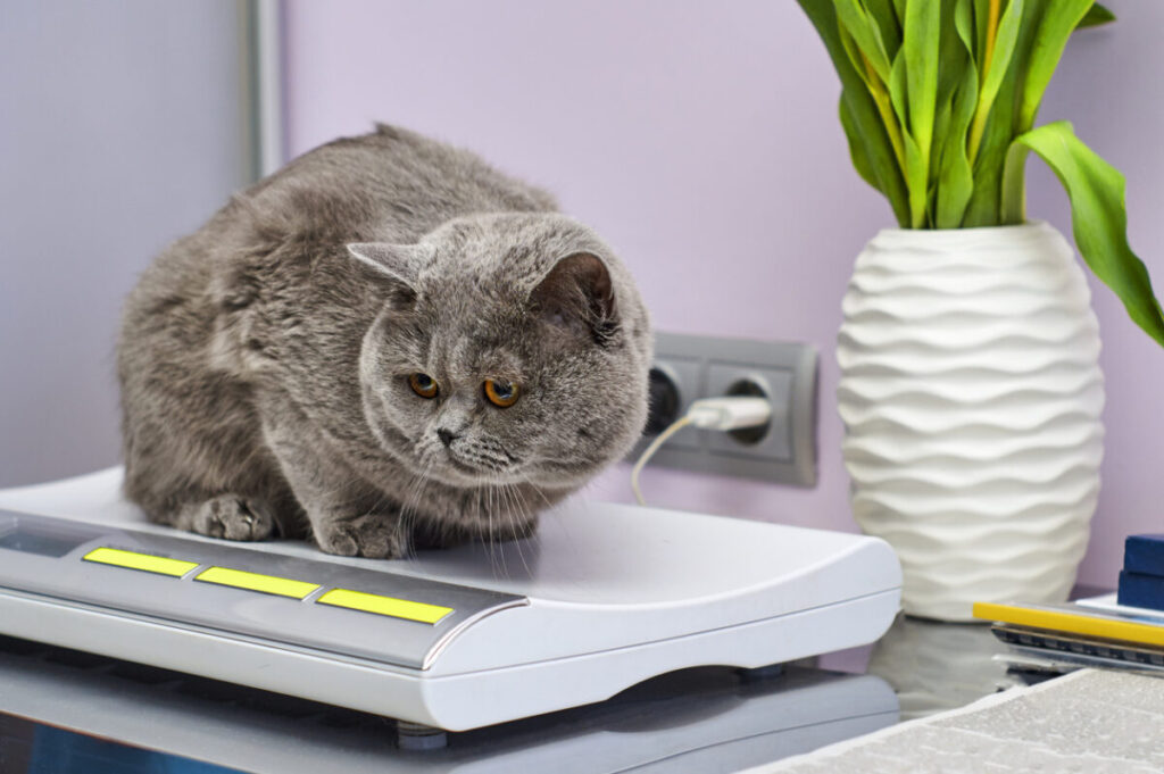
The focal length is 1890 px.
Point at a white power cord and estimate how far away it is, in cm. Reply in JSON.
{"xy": [707, 421], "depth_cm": 112.7}
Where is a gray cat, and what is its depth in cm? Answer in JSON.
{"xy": [379, 354], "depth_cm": 85.6}
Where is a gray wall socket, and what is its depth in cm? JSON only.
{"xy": [725, 377], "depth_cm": 116.5}
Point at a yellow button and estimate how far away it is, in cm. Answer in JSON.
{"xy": [384, 606], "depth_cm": 76.8}
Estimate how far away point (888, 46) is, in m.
0.96
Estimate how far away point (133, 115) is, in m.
1.33
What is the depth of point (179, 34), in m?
1.37
